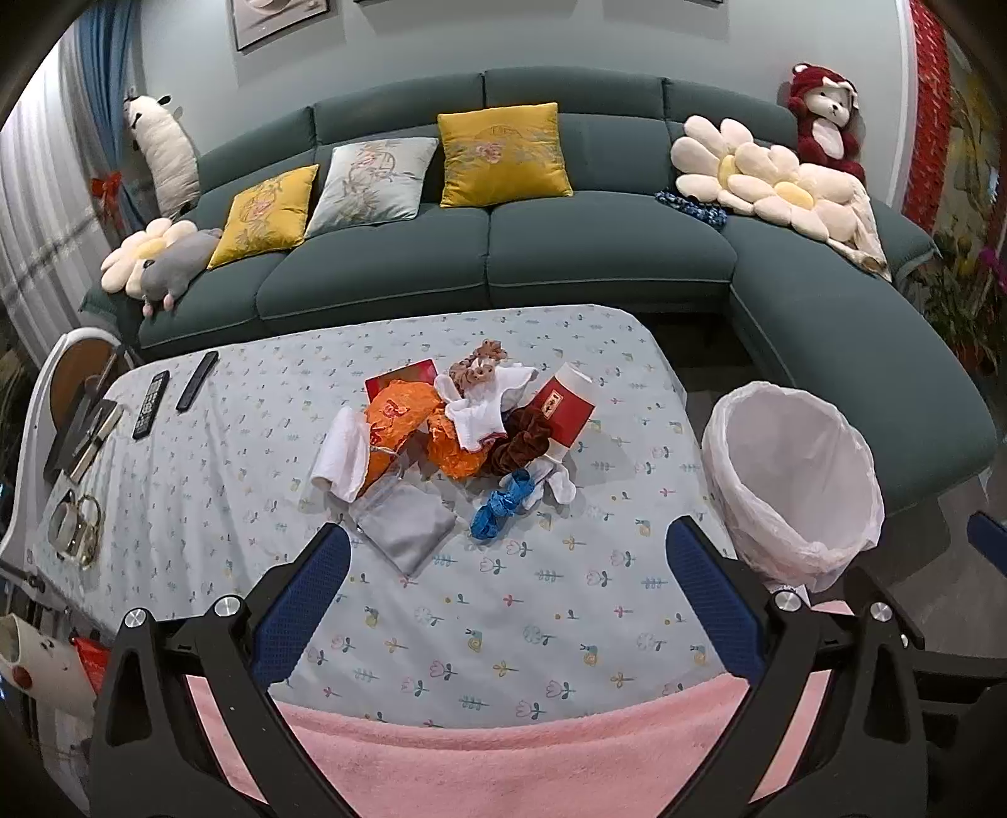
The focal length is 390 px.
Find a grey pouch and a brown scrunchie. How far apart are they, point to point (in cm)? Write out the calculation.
Grey pouch: pixel (410, 526), depth: about 35.2 cm
Brown scrunchie: pixel (520, 444), depth: about 35.5 cm
Difference in the image plane: about 13.2 cm
Depth difference = 35.5 - 35.2 = 0.3 cm
Total distance = sqrt(difference in the image plane^2 + depth difference^2) = sqrt(13.2^2 + 0.3^2) = 13.2 cm
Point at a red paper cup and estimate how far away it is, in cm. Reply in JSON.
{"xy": [567, 408], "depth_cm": 37.7}
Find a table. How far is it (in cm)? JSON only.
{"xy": [567, 605], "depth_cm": 30.3}
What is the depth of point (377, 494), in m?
0.378
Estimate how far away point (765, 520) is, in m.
0.298
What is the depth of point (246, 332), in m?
1.005
